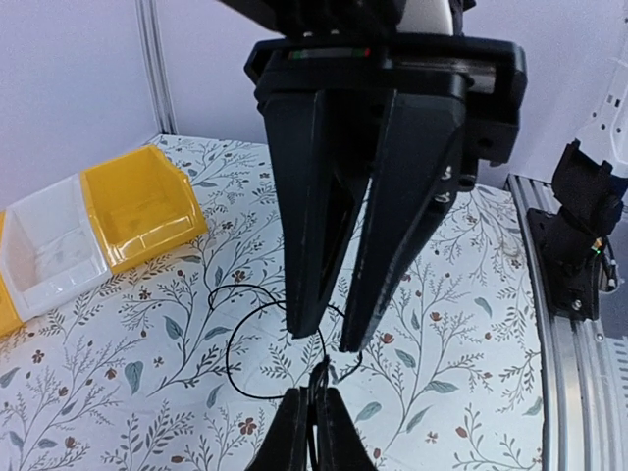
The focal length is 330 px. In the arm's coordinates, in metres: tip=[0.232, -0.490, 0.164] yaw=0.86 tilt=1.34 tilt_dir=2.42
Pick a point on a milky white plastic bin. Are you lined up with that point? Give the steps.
Milky white plastic bin: at (53, 260)
Spot straight below the gripper: (312, 400)
Error right in the picture ≈ -0.344 m
Error up in the picture ≈ 0.214 m
Picture right, in the arm's axes = (cos(yaw), sin(yaw)) = (cos(0.86), sin(0.86)) = (0.652, 0.758)
Picture up, in the arm's axes = (-sin(yaw), cos(yaw)) = (-0.758, 0.652)
Move = error right × picture right + error up × picture up = -0.344 × (0.652, 0.758) + 0.214 × (-0.758, 0.652) = (-0.386, -0.121) m
New position = tip + move = (0.232, -0.490) + (-0.386, -0.121) = (-0.154, -0.611) m
Length of the move = √((-0.386)² + (-0.121)²) = 0.405 m
Lined up (within 0.02 m)? 0.405 ≥ 0.02, so no
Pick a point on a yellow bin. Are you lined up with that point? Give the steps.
Yellow bin: at (144, 211)
Spot straight below the gripper: (312, 400)
Error right in the picture ≈ -0.235 m
Error up in the picture ≈ 0.318 m
Picture right, in the arm's axes = (cos(yaw), sin(yaw)) = (cos(0.86), sin(0.86)) = (0.652, 0.758)
Picture up, in the arm's axes = (-sin(yaw), cos(yaw)) = (-0.758, 0.652)
Move = error right × picture right + error up × picture up = -0.235 × (0.652, 0.758) + 0.318 × (-0.758, 0.652) = (-0.394, 0.029) m
New position = tip + move = (0.232, -0.490) + (-0.394, 0.029) = (-0.162, -0.461) m
Length of the move = √((-0.394)² + 0.029²) = 0.395 m
Lined up (within 0.02 m)? 0.395 ≥ 0.02, so no
